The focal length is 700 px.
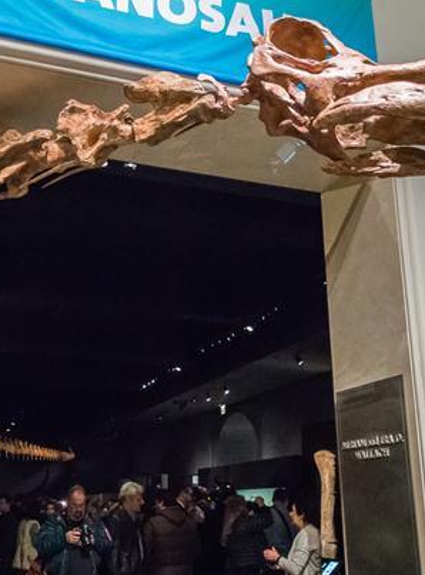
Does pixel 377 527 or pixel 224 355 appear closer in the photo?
pixel 377 527

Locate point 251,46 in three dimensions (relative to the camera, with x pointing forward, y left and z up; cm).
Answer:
(405, -21, 136)

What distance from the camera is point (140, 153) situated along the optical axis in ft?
14.0

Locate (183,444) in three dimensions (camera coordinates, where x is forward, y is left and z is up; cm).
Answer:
(1863, 82, -423)

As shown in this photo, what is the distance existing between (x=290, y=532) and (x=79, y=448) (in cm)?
1850

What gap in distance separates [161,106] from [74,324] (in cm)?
805

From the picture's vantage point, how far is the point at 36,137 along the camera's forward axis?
3.43 meters

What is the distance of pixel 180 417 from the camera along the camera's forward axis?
1869cm

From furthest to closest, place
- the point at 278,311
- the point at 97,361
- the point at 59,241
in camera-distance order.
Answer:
the point at 97,361 > the point at 278,311 > the point at 59,241

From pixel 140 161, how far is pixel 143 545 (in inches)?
159

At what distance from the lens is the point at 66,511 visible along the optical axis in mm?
6190

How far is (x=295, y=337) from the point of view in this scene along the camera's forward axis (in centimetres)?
1013

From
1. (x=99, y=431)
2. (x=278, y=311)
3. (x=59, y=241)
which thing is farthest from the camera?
(x=99, y=431)

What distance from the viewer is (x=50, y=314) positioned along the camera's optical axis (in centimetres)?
959

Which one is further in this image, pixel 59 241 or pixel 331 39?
pixel 59 241

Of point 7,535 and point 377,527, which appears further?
point 7,535

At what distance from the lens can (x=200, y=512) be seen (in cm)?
822

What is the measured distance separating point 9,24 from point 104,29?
0.50 m

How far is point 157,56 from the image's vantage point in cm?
379

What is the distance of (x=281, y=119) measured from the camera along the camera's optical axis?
2.74 m

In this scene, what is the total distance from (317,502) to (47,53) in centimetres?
532

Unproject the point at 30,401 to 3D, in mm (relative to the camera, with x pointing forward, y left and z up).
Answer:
(17456, 4666, -2927)

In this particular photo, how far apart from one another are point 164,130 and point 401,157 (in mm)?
988
